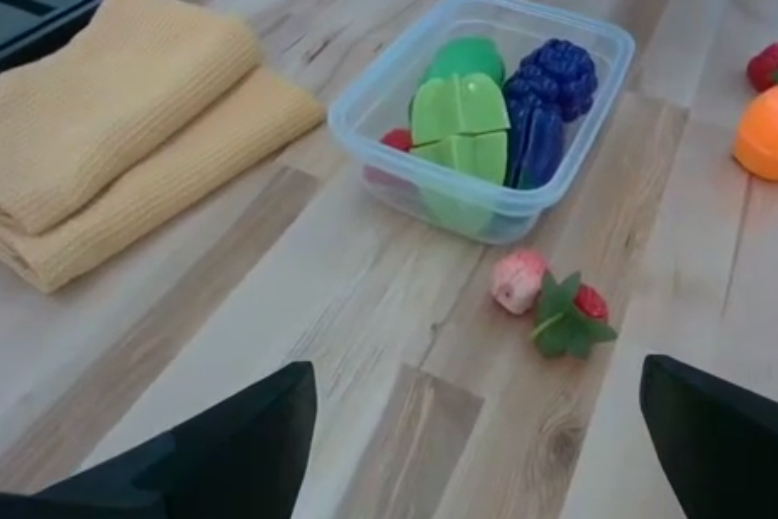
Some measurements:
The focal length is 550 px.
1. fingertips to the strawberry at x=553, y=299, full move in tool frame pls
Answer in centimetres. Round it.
Move 4 cm right, 3 cm down and 12 cm forward.
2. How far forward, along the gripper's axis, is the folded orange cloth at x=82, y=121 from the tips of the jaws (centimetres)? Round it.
Close to 21 cm.
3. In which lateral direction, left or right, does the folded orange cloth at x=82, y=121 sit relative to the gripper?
Left for the folded orange cloth at x=82, y=121.
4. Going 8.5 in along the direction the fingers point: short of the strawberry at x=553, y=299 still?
no
